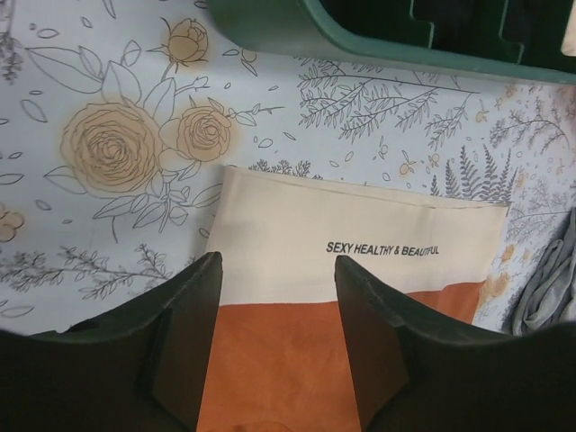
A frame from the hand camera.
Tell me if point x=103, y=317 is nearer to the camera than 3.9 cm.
no
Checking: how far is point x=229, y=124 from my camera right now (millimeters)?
174
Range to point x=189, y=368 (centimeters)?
9.5
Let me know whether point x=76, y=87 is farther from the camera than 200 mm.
no
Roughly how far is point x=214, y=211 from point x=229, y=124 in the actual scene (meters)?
0.044
